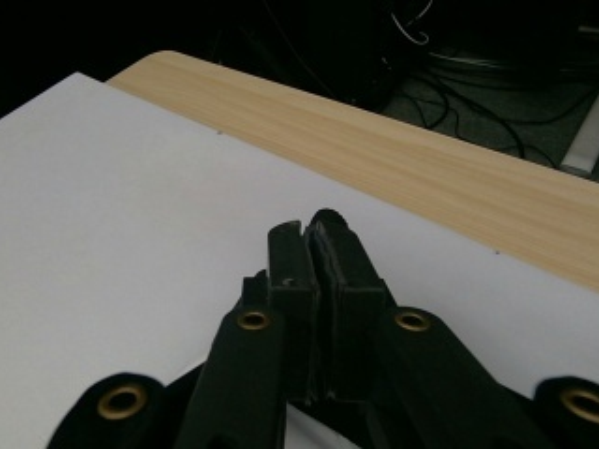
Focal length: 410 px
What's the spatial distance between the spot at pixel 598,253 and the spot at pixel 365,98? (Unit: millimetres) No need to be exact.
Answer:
1154
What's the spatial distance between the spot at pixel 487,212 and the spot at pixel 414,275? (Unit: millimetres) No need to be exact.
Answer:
83
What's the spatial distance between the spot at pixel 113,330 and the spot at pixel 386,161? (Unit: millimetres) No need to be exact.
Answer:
208
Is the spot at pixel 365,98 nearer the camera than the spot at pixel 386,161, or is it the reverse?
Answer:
spot at pixel 386,161
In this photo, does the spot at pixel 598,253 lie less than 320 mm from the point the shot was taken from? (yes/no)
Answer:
Yes.
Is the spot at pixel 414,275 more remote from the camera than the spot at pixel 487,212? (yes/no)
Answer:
No.
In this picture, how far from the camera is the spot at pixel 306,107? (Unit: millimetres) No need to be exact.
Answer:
348
